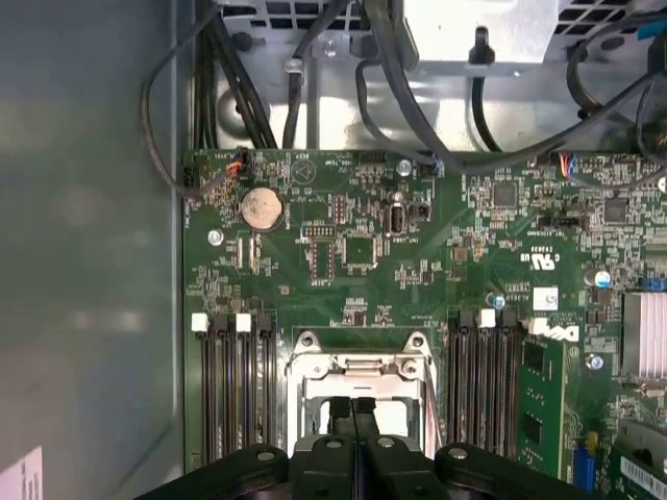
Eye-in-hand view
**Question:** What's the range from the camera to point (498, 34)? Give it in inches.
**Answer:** 5.0 in

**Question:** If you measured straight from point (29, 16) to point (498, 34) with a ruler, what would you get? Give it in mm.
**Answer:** 127 mm

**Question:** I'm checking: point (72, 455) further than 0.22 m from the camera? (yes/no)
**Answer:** no

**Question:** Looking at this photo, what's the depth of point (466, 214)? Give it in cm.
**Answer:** 20.9 cm

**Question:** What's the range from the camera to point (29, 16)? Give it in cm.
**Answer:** 9.7 cm

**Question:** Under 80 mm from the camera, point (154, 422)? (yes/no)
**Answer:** no

